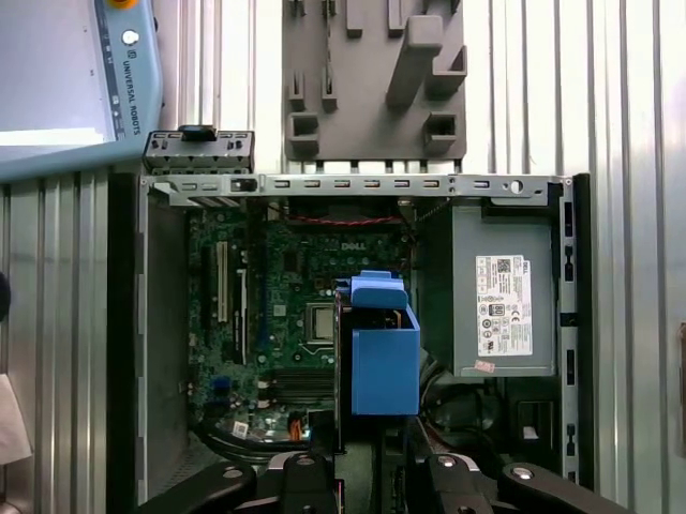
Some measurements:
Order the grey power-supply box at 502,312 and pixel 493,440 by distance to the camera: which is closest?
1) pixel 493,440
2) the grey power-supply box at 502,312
2
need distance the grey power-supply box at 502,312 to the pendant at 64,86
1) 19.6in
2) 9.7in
1
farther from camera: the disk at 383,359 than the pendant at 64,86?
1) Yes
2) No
2
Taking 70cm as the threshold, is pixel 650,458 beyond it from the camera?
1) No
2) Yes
1
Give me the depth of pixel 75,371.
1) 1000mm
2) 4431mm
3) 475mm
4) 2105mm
3
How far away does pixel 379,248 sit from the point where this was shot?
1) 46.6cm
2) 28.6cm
1
